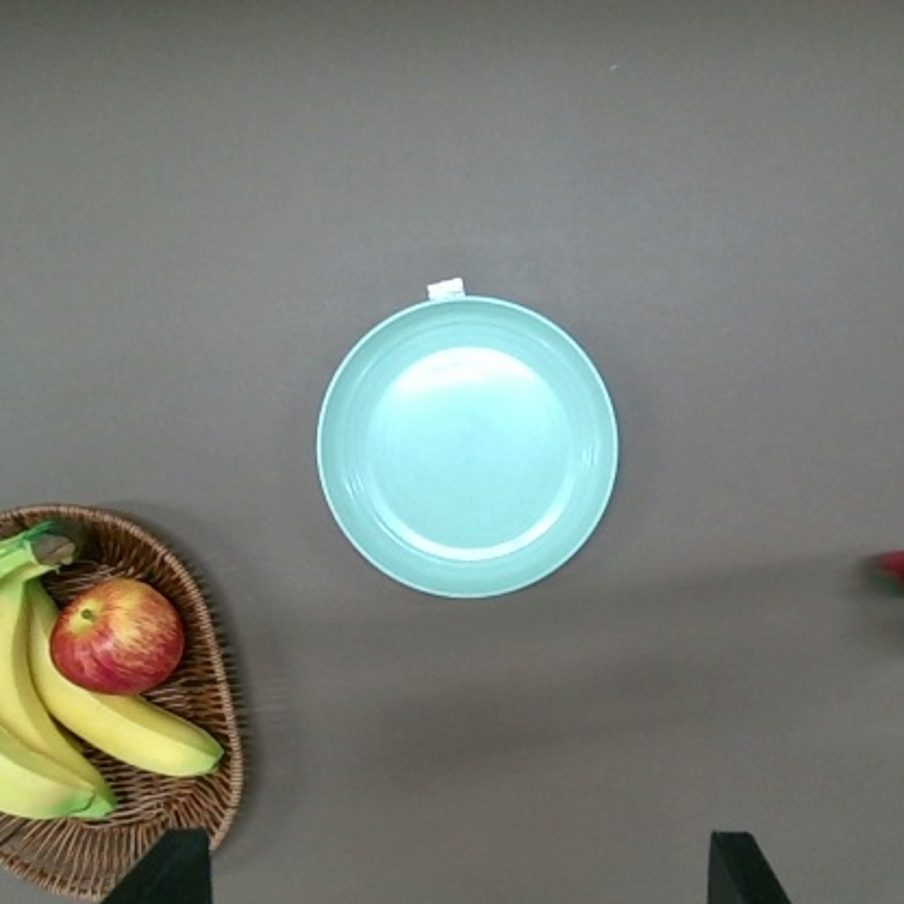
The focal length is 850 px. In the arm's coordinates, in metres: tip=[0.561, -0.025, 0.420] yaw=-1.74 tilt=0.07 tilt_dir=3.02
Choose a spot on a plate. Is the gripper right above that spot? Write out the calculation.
Plate: at (468, 444)
Going straight down, the gripper lands at: (498, 526)
Offset right in the image ≈ -0.020 m
Offset up in the image ≈ 0.056 m
Image right, in the arm's axes = (cos(yaw), sin(yaw)) = (cos(-1.74), sin(-1.74)) = (-0.168, -0.986)
Image up, in the arm's axes = (-sin(yaw), cos(yaw)) = (0.986, -0.168)
Move = offset right * image right + offset up * image up = -0.020 * (-0.168, -0.986) + 0.056 * (0.986, -0.168) = (0.059, 0.010) m
Goal = tip + move = (0.561, -0.025) + (0.059, 0.010) = (0.620, -0.015) m
Length of the move = sqrt(0.059^2 + 0.010^2) = 0.060 m
Lined up (within 0.02 m)? 0.060 >= 0.02, so no
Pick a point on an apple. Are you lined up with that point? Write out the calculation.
Apple: at (120, 635)
Going straight down, the gripper lands at: (498, 526)
Offset right in the image ≈ -0.236 m
Offset up in the image ≈ -0.055 m
Image right, in the arm's axes = (cos(yaw), sin(yaw)) = (cos(-1.74), sin(-1.74)) = (-0.168, -0.986)
Image up, in the arm's axes = (-sin(yaw), cos(yaw)) = (0.986, -0.168)
Move = offset right * image right + offset up * image up = -0.236 * (-0.168, -0.986) + (-0.055) * (0.986, -0.168) = (-0.015, 0.242) m
Goal = tip + move = (0.561, -0.025) + (-0.015, 0.242) = (0.546, 0.217) m
Length of the move = sqrt((-0.015)^2 + 0.242^2) = 0.242 m
Lined up (within 0.02 m)? 0.242 >= 0.02, so no
